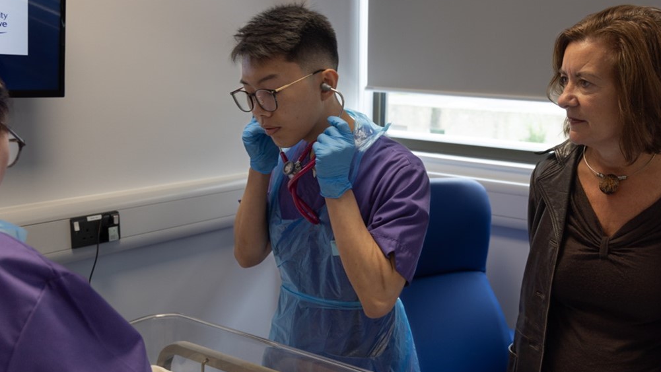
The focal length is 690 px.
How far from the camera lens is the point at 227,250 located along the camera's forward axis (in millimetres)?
2555

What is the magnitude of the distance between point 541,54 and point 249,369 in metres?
1.61

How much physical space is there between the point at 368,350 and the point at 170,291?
1080 millimetres

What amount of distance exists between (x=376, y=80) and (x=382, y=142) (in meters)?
1.40

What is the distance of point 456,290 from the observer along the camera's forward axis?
2.23 m

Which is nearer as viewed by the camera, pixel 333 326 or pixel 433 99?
pixel 333 326

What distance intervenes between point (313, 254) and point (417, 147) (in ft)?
5.07

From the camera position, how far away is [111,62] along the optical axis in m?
2.08

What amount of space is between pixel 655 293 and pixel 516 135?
1.43 metres

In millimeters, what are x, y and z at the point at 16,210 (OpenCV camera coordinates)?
(-846, 66, 1859)

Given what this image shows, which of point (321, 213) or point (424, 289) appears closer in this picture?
point (321, 213)

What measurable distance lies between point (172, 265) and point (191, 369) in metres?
0.98

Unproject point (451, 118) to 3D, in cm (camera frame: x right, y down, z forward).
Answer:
(50, -28, 288)

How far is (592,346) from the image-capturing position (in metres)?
1.42

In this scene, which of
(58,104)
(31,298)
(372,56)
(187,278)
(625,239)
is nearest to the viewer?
(31,298)

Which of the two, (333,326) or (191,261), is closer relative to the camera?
(333,326)

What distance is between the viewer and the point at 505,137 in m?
2.76

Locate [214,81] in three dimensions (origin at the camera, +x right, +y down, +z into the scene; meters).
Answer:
(-0.41, -0.37, 2.43)

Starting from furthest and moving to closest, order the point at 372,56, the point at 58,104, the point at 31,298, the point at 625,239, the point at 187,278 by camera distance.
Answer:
the point at 372,56 > the point at 187,278 > the point at 58,104 > the point at 625,239 > the point at 31,298

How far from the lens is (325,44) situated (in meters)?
1.46

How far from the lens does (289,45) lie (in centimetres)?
138

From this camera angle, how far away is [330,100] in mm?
1484

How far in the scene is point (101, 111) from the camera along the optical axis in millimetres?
2079
